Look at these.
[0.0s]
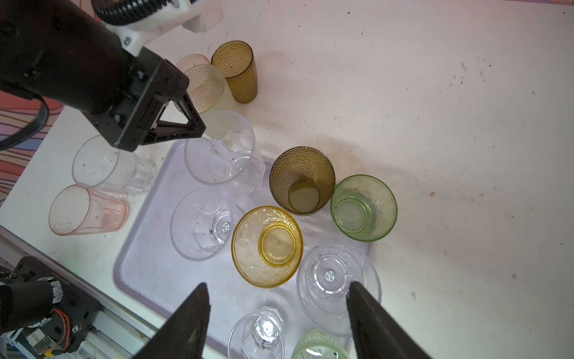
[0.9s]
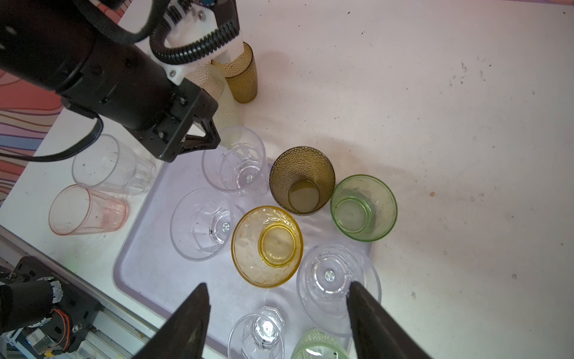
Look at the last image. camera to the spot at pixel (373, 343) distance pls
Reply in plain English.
The depth of the spot at pixel (373, 343) is 7.2 cm.
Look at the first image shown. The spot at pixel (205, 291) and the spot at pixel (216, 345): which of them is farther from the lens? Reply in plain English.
Measured from the camera, the farther of the spot at pixel (205, 291) and the spot at pixel (216, 345) is the spot at pixel (216, 345).
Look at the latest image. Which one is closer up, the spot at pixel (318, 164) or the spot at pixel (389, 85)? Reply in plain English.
Depth-wise, of the spot at pixel (318, 164) and the spot at pixel (389, 85), the nearer is the spot at pixel (318, 164).
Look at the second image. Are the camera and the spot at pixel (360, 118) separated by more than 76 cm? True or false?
False
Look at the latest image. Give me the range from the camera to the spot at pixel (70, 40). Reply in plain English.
Seen from the camera, the spot at pixel (70, 40) lies at a depth of 11.1 cm.
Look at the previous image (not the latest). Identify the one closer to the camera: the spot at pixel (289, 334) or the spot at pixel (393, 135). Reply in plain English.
In the depth comparison of the spot at pixel (289, 334) and the spot at pixel (393, 135), the closer one is the spot at pixel (289, 334).
